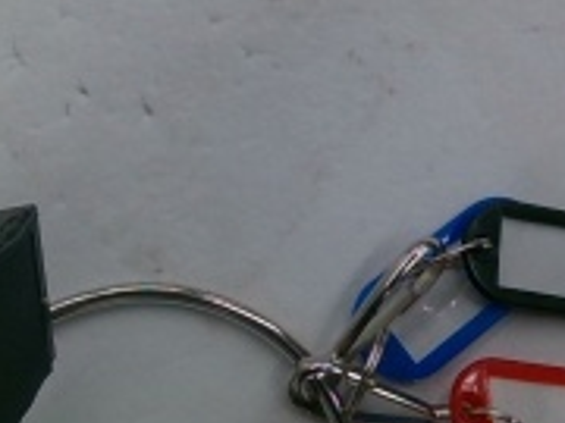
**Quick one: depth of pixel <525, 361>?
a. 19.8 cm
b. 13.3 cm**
b

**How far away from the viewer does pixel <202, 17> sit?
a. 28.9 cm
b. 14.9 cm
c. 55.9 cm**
b

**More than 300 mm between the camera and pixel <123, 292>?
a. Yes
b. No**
b

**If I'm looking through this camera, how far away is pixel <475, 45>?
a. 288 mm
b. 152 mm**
b

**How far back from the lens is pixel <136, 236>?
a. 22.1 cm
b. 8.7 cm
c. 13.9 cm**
c

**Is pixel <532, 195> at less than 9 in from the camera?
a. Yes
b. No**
a

